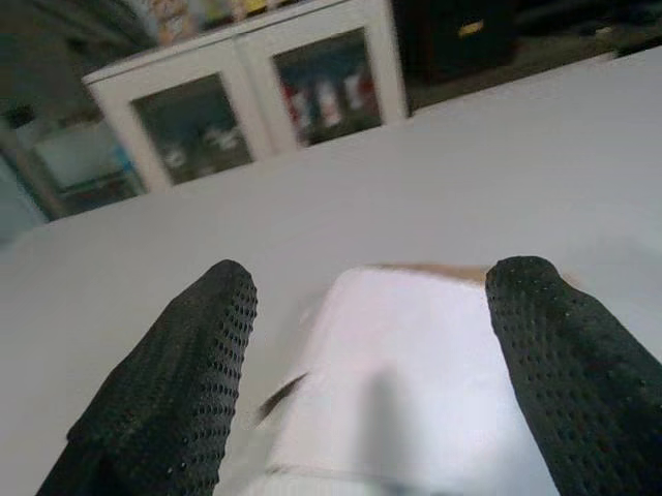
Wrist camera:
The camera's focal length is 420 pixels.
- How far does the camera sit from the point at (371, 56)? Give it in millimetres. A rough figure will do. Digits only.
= 984
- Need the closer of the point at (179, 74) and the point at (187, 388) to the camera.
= point at (187, 388)
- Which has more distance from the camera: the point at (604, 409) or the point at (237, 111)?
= point at (237, 111)
